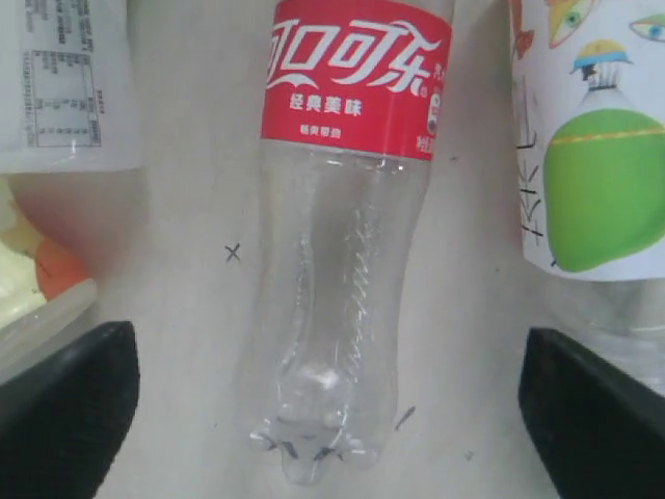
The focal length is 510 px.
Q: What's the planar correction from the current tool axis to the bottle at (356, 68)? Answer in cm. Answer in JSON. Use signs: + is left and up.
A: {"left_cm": -0.6, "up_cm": 6.2}
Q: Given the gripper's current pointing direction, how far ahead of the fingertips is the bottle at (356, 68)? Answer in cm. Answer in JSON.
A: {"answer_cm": 6.1}
